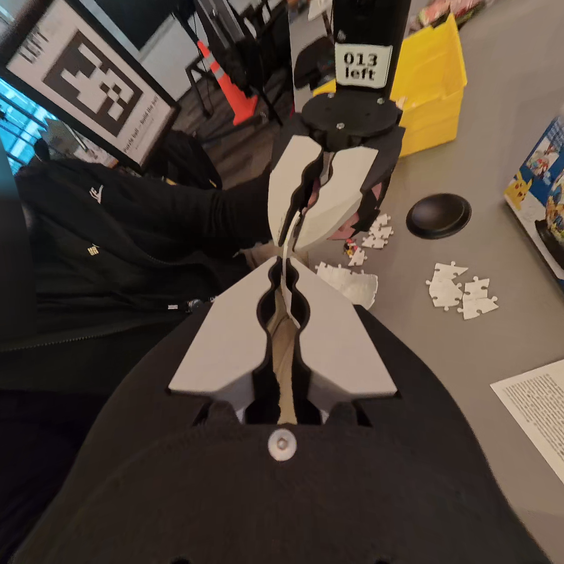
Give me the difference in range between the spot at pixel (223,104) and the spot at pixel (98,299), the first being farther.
about 281 cm
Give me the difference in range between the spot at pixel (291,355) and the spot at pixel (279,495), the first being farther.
about 42 cm
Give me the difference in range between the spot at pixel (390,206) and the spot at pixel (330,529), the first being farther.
about 42 cm
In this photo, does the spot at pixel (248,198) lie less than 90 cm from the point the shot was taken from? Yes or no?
yes
